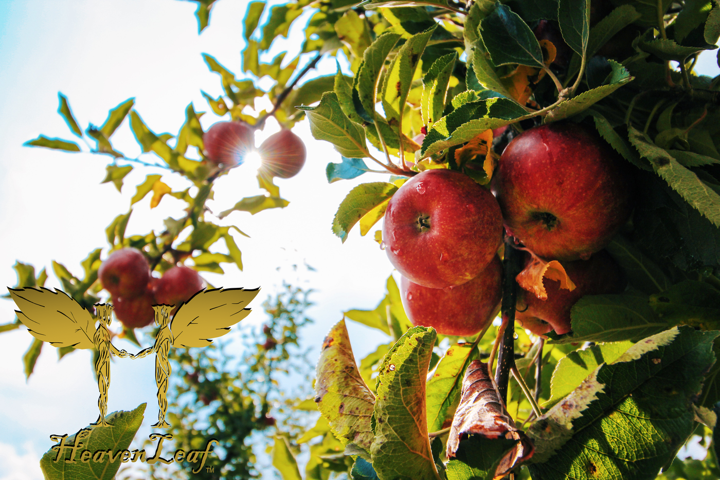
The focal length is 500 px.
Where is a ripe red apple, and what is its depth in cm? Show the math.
Pixel: (562, 190)
Edges: (509, 143), (614, 234)
Size in the image = √((614 - 509)² + (234 - 143)²) = 139 px
Physical size ≈ 7.4 cm
Depth = focal length × physical size / size in the image = 500 × 7.4 / 139 = 26.6 cm
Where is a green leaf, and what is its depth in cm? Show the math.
Pixel: (343, 391)
Edges: (330, 329), (358, 447)
Size in the image = √((358 - 330)² + (447 - 329)²) = 121 px
Physical size ≈ 6.3 cm
Depth = focal length × physical size / size in the image = 500 × 6.3 / 121 = 26.0 cm
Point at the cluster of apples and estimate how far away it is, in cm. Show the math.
Pixel: (529, 209)
Edges: (401, 278), (631, 177)
Size in the image = √((631 - 401)² + (278 - 177)²) = 251 px
Physical size ≈ 14.0 cm
Depth = focal length × physical size / size in the image = 500 × 14.0 / 251 = 27.9 cm
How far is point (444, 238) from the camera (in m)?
0.27
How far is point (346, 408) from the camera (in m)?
0.25
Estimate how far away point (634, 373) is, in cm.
19.1
